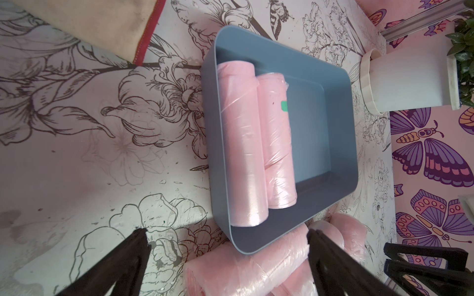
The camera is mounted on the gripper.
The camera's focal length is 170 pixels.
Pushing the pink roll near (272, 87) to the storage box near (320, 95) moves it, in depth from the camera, farther
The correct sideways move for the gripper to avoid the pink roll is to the left.
